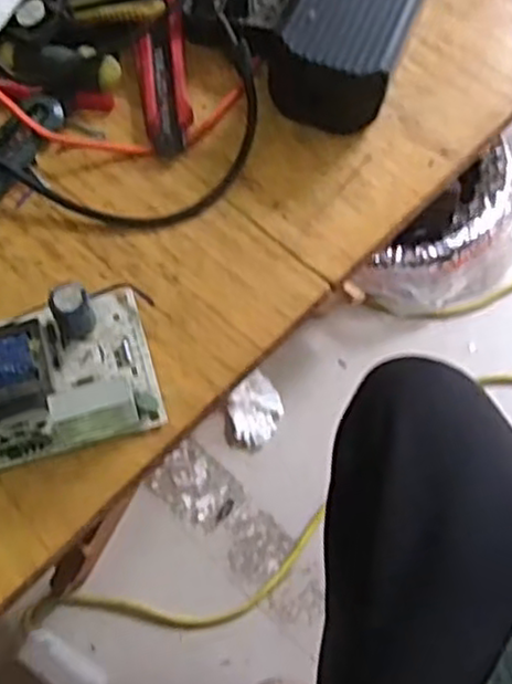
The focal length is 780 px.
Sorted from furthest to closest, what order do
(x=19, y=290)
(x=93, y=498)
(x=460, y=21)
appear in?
(x=460, y=21)
(x=19, y=290)
(x=93, y=498)

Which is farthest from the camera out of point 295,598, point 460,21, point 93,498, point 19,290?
point 295,598

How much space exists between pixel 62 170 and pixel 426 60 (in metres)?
0.254

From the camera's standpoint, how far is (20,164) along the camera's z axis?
472mm

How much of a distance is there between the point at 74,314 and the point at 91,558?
48.0 cm

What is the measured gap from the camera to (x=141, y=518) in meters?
0.931

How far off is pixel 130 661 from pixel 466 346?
56.7 cm

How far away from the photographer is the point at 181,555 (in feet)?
3.020

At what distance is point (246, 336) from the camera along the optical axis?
1.468 ft

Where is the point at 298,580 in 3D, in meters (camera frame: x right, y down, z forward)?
(0.048, 0.276, 0.914)

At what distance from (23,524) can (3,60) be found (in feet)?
0.985

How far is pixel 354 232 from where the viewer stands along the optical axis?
477mm

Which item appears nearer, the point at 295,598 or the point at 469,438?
the point at 469,438

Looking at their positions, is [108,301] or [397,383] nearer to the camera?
[108,301]

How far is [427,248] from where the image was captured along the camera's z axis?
3.345ft

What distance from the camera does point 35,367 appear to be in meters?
0.394

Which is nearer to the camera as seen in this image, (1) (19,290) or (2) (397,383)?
(1) (19,290)

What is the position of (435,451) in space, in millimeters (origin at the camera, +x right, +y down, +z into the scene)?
(128, 78, 572)

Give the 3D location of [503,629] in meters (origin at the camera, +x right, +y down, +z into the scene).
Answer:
(0.142, 0.165, 0.463)

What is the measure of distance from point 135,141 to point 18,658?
0.604m

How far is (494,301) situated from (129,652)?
0.629 meters

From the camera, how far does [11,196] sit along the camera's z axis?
476 mm

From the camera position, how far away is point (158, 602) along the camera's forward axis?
0.893m
